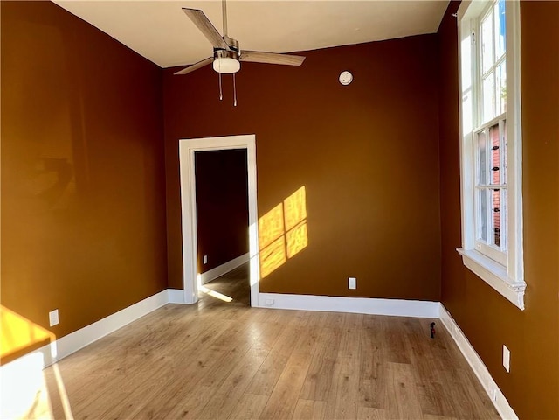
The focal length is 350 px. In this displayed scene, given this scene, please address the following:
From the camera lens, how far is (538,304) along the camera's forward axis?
1567 millimetres

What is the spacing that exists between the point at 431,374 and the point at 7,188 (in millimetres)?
3234

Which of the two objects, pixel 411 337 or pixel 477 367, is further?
pixel 411 337

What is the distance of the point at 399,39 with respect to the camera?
359 cm

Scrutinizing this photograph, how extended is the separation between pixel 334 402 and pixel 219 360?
1.01 meters

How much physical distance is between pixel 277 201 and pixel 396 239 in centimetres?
135

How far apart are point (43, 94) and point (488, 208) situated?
339cm

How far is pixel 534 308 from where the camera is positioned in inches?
63.2

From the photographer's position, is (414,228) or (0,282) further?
(414,228)

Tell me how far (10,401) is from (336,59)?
3991 millimetres

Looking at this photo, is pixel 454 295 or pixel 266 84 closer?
pixel 454 295

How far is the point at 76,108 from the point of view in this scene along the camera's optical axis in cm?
300

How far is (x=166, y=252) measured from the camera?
4.33m

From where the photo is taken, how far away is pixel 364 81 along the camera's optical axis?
3697mm

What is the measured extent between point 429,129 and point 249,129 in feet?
6.35

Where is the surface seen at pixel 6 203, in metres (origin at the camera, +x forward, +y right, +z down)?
(2.41, -1.89, -0.05)

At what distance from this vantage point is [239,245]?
6.45 meters

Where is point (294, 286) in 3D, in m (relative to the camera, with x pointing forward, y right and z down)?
(3.96, 0.17, 0.87)

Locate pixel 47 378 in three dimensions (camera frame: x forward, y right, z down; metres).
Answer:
(2.52, -1.67, 1.21)

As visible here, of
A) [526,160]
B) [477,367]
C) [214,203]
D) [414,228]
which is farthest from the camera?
[214,203]

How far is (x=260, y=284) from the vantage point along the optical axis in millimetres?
4055

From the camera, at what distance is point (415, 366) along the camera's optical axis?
2590 millimetres

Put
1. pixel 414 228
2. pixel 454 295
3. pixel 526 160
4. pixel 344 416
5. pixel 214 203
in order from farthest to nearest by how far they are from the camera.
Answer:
pixel 214 203, pixel 414 228, pixel 454 295, pixel 344 416, pixel 526 160
